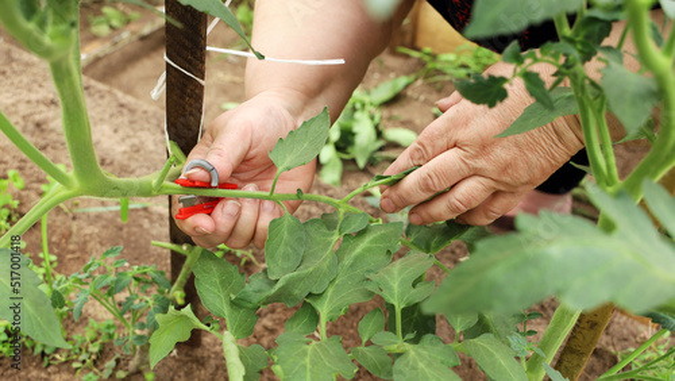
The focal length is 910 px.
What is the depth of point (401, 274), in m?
0.662
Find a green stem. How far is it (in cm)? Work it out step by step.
Pixel: (46, 256)
Opposite edges: (43, 215), (50, 295)
Apparent span = √((50 − 43)² + (295 − 215)²) = 80 px
Actual span ≈ 7.2 cm
Depth = focal length × actual span / apparent span = 910 × 7.2 / 80 = 81.9 cm
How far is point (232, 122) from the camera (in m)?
0.788
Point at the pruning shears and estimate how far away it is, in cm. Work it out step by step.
Pixel: (200, 200)
Opposite edges: (184, 219), (212, 165)
Apparent span = √((212 − 184)² + (219 − 165)²) = 61 px
Actual span ≈ 5.0 cm
Depth = focal length × actual span / apparent span = 910 × 5.0 / 61 = 74.6 cm
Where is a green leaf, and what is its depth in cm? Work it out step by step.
Pixel: (357, 268)
Opposite edges: (321, 315), (392, 223)
Apparent span = √((392 − 321)² + (315 − 223)²) = 116 px
Actual span ≈ 8.6 cm
Depth = focal length × actual span / apparent span = 910 × 8.6 / 116 = 67.5 cm
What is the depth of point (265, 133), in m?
0.805
